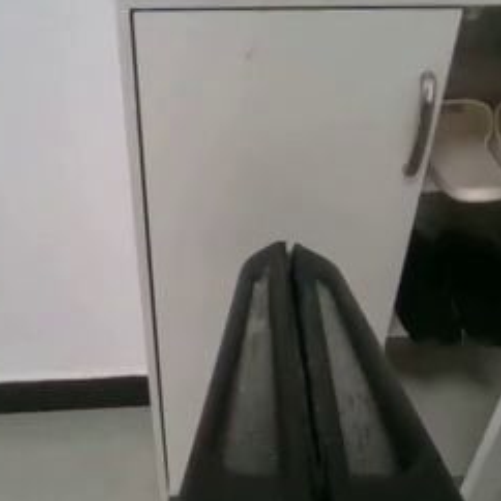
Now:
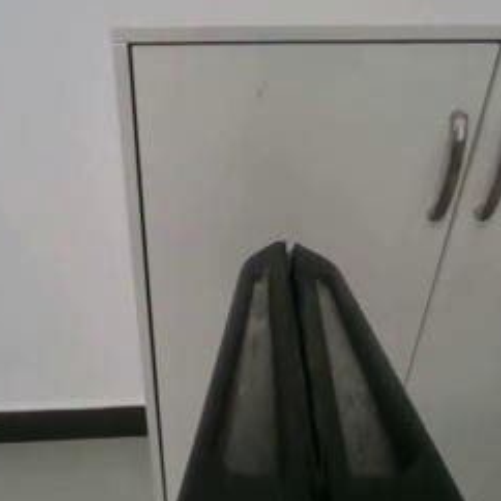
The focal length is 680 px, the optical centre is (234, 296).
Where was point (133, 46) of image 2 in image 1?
[135, 12]
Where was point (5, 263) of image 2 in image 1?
[12, 235]
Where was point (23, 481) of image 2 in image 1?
[30, 447]
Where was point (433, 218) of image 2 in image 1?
[408, 173]
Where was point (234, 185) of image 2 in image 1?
[227, 142]
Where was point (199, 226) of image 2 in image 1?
[196, 181]
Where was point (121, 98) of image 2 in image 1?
[125, 60]
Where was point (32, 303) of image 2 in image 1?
[37, 274]
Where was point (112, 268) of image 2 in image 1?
[114, 239]
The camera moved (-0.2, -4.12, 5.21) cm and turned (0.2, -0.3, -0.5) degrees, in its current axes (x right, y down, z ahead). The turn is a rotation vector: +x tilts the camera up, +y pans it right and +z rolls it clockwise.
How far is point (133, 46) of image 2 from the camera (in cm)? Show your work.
In image 1: (135, 12)
Lens distortion: small
With the camera's turn undone = (135, 12) rotated by (-0.2, 0.3, 0.5) degrees = (141, 14)
Shift in y = 14 − 46 = -32 px
Pixels from centre = 14 − 296 = -282 px
Depth = (focal length × move down − pixels from centre × move ahead) / shift = (680 × (-4.12) − (-282) × 5.21) / (-32) = (-2801.6 − (-1469.22)) / (-32) = -1332.38 / (-32) = 41.6 cm
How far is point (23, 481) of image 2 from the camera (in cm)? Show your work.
In image 1: (30, 447)
Lens distortion: small
With the camera's turn undone = (30, 447) rotated by (-0.2, 0.3, 0.5) degrees = (32, 447)
Shift in y = 447 − 481 = -34 px
Pixels from centre = 447 − 296 = 151 px
Depth = (focal length × move down − pixels from centre × move ahead) / shift = (680 × (-4.12) − 151 × 5.21) / (-34) = (-2801.6 − 786.71) / (-34) = -3588.31 / (-34) = 105.5 cm
